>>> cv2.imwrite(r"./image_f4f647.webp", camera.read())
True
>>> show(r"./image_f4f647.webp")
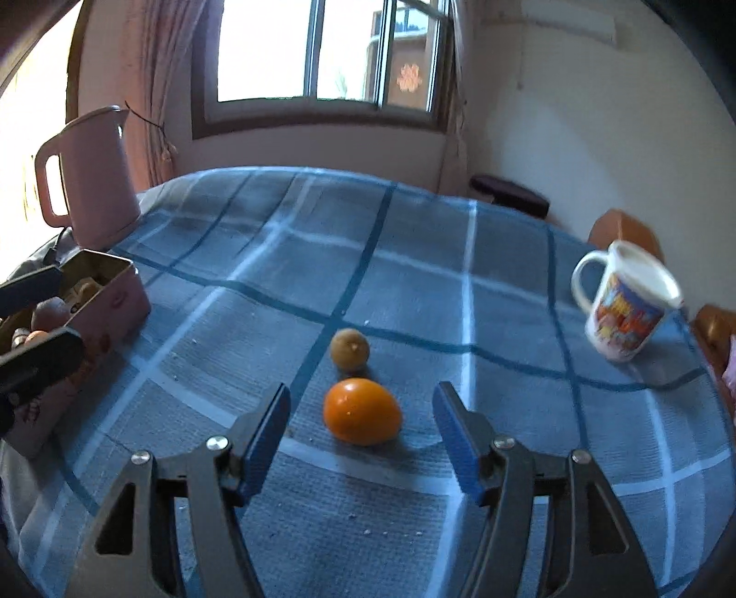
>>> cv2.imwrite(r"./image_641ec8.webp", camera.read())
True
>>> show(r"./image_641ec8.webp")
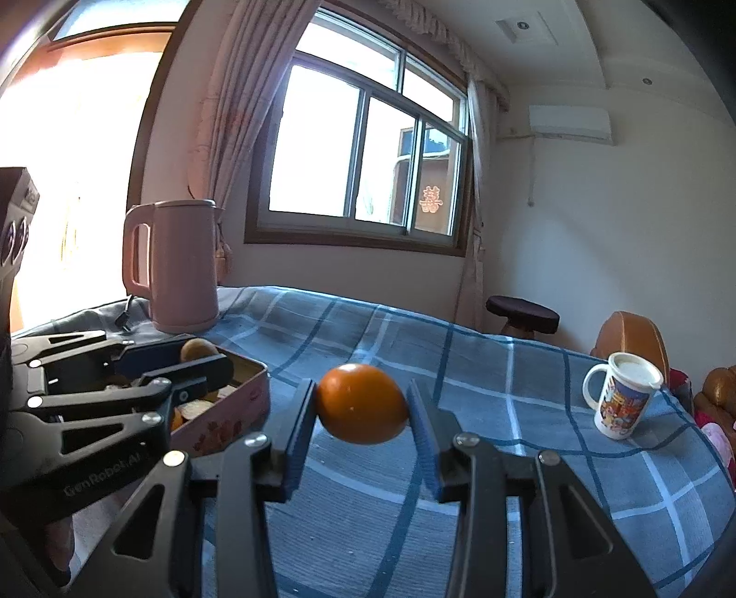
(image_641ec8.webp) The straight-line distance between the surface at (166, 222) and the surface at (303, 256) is 1.016 m.
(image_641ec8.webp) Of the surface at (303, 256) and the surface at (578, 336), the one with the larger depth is the surface at (578, 336).
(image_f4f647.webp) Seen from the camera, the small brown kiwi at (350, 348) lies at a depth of 0.171 m.
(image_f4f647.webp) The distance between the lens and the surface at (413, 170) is 1.872 m.
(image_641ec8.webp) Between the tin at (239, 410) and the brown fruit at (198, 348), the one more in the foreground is the brown fruit.
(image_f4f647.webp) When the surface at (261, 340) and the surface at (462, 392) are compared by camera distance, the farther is the surface at (261, 340).
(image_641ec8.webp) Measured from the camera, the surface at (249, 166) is 1.041 m away.
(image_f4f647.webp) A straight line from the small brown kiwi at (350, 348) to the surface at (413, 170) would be 2.063 m long.
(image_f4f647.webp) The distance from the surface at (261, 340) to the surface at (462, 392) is 0.141 m.
